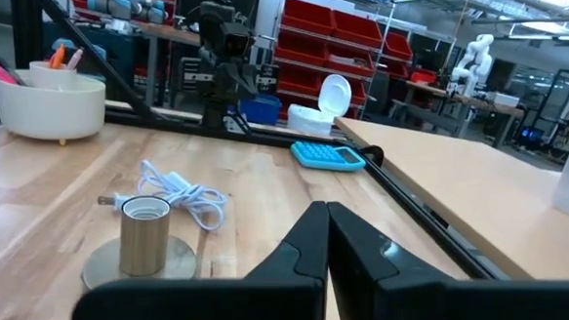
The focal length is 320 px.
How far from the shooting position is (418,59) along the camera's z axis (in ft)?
14.99

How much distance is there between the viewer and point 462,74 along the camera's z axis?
10.367 ft

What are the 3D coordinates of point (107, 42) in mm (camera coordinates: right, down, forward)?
(-1311, -875, 2393)

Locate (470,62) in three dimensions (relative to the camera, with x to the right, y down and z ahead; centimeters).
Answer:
(189.8, -98.8, 311.4)

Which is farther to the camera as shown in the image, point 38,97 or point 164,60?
point 164,60

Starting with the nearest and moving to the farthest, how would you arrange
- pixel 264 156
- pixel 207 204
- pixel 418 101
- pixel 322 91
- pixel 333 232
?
pixel 333 232
pixel 207 204
pixel 264 156
pixel 322 91
pixel 418 101

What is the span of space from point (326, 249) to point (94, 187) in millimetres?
461

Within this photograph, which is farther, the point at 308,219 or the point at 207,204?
the point at 207,204

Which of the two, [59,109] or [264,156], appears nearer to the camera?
[59,109]

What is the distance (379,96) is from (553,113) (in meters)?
3.39

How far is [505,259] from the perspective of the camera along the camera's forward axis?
18.50 inches

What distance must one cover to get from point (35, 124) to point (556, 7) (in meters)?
6.61

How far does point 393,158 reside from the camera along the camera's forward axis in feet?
2.78

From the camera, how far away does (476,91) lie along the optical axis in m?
3.30

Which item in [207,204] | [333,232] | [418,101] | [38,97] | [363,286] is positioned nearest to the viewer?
[363,286]

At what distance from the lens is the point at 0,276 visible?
283mm

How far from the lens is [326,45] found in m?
3.46

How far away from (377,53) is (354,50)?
10.21 inches

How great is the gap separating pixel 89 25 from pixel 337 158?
2455 millimetres

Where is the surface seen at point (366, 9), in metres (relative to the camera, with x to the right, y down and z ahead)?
(0.952, -1.744, 3.601)

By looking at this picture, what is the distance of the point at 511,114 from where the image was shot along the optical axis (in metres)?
3.34

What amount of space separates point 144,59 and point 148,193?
8.730ft

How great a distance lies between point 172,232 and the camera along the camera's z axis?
0.39m
